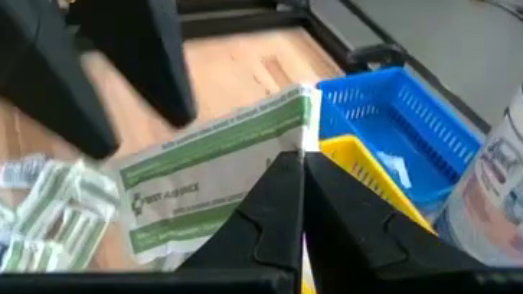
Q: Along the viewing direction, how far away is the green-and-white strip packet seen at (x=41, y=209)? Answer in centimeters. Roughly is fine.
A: roughly 35 centimeters
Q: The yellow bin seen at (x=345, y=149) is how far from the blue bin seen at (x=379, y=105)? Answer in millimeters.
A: roughly 131 millimeters
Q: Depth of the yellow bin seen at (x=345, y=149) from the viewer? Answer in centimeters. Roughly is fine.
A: roughly 40 centimeters
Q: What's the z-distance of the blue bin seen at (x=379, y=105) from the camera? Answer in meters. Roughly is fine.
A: roughly 0.51 meters
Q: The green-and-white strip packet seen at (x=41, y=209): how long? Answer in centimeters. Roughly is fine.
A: roughly 7 centimeters
